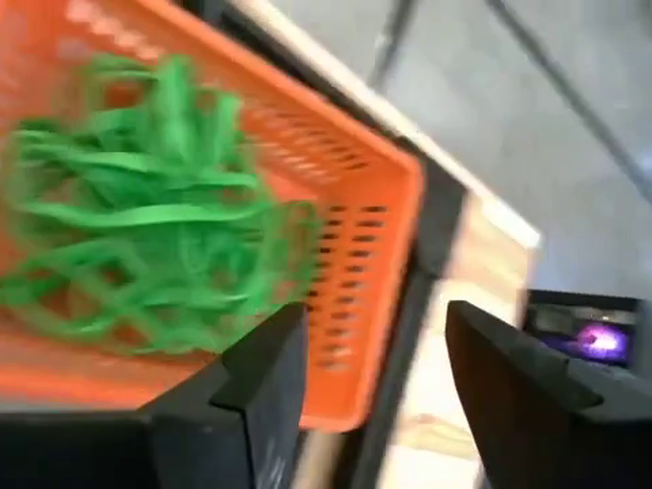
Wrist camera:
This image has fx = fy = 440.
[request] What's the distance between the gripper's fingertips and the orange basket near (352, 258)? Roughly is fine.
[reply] 9cm
